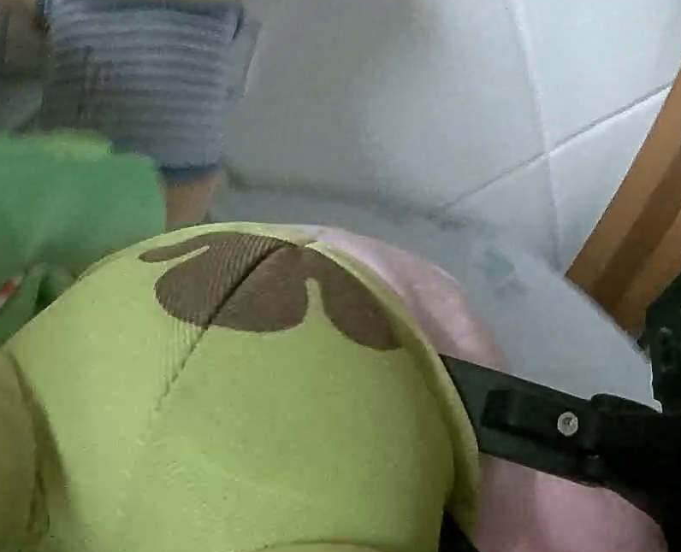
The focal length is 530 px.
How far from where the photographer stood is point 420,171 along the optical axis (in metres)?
0.664

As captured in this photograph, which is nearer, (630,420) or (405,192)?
(630,420)

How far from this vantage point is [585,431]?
104 millimetres

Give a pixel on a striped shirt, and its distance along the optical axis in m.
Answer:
[145,80], 0.319 m

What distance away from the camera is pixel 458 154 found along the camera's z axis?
2.199ft

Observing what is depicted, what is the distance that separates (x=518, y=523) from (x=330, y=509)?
0.246 feet

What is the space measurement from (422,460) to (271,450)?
0.101ft

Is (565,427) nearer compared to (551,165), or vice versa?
(565,427)

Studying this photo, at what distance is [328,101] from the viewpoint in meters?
0.561

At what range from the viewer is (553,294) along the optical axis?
25.97 inches

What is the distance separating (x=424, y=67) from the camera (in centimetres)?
57.6

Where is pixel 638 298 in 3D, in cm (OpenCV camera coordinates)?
(52.6, 1.3, 81.2)

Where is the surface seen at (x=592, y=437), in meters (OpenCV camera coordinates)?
(0.057, 0.032, 0.103)

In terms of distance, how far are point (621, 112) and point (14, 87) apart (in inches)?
32.24

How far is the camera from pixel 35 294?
18.1 centimetres

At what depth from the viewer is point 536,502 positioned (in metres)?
0.126

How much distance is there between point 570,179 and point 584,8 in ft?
0.909

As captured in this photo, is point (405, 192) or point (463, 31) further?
point (405, 192)
